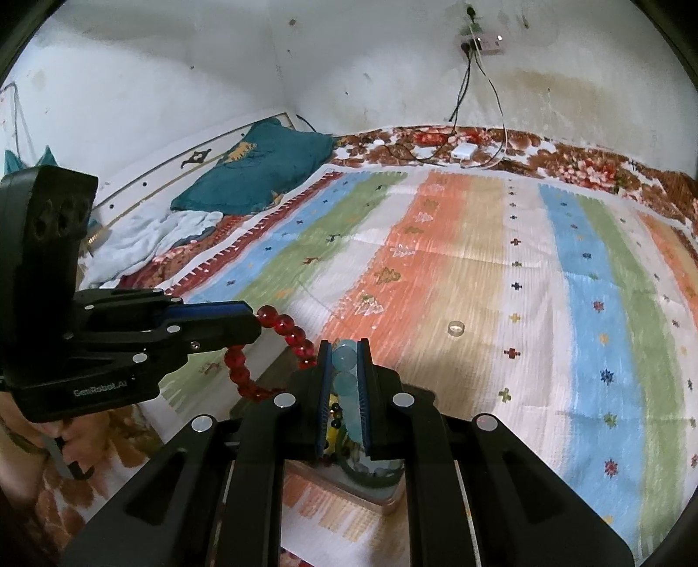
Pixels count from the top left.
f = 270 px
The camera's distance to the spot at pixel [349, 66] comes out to 89 centimetres.
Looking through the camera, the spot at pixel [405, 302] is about 35 centimetres away.
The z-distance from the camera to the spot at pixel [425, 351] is 28 centimetres.
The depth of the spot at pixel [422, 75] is 79 centimetres.
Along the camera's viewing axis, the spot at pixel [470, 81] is 72 centimetres out.
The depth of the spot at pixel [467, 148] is 80 centimetres.
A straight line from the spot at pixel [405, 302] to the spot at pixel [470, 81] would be 96 centimetres long.
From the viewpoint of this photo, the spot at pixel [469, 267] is 38 centimetres away.
